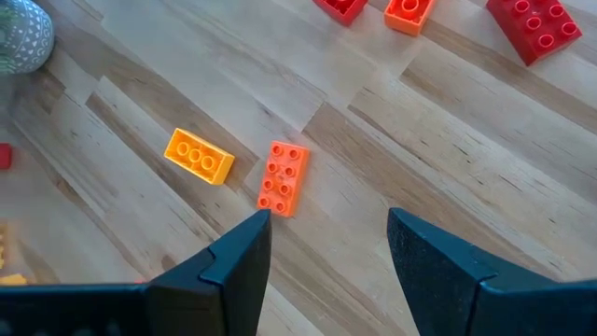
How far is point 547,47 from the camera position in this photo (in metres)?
0.223

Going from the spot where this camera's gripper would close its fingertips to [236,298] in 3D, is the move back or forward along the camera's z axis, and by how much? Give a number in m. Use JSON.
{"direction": "back", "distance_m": 0.041}

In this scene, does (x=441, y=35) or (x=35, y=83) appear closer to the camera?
(x=441, y=35)

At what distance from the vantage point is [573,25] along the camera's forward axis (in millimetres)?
220

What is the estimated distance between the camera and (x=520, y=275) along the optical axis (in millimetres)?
61

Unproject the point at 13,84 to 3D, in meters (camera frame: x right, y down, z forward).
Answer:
(-0.384, -0.113, 0.399)

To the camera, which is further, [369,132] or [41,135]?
[41,135]

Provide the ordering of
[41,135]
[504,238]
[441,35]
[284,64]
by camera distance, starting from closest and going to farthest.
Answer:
[504,238] → [441,35] → [284,64] → [41,135]

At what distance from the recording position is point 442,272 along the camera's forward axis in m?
0.072

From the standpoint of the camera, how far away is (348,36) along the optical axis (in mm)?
286

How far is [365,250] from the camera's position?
26.9 centimetres

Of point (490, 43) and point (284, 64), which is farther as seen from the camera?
point (284, 64)

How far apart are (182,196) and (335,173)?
0.165 metres

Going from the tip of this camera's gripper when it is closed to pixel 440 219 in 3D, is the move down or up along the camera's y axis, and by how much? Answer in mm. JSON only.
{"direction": "down", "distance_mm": 24}

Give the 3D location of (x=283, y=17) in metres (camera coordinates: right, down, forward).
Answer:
(-0.020, -0.154, 0.305)

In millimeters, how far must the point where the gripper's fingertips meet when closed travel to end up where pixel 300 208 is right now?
179

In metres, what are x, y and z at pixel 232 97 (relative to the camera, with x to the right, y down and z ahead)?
(-0.073, -0.074, 0.313)

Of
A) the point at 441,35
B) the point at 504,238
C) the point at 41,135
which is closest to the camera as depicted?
the point at 504,238

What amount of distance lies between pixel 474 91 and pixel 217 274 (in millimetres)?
267

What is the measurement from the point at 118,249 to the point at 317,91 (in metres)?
0.279

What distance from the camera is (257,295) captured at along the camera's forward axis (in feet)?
0.278

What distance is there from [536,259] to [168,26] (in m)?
0.421

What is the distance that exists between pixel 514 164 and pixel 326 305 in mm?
199

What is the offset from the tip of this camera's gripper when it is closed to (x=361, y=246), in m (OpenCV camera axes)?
(0.041, 0.050, 0.161)

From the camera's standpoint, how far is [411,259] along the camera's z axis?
8.7cm

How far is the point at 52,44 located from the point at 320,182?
0.380 m

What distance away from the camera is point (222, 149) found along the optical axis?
312 mm
